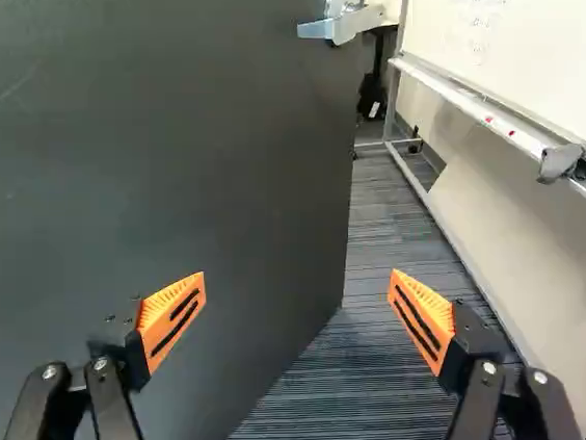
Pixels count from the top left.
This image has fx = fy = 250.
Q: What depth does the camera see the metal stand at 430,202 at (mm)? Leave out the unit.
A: 1412
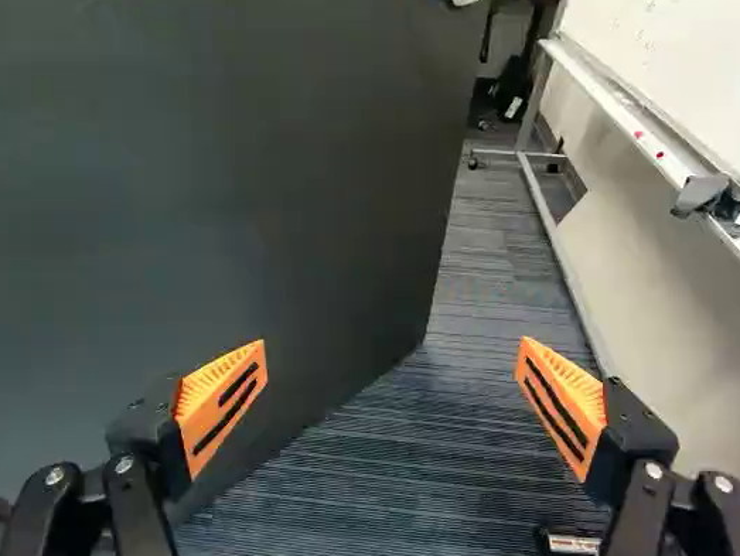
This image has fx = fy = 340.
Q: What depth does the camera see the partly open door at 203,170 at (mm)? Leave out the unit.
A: 420
